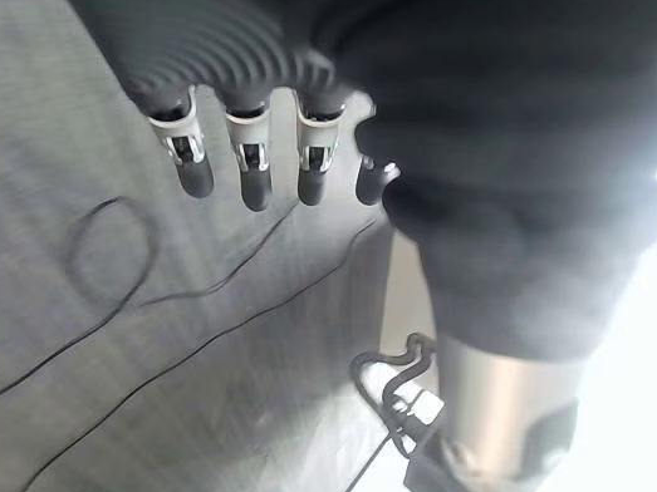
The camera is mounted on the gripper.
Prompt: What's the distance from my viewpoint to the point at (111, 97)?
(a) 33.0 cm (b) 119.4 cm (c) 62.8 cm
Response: (c) 62.8 cm

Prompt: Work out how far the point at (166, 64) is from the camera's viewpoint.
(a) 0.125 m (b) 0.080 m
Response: (b) 0.080 m

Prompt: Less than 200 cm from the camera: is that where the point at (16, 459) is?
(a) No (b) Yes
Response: (b) Yes

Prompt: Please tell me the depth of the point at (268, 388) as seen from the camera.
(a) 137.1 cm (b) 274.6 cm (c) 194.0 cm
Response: (a) 137.1 cm

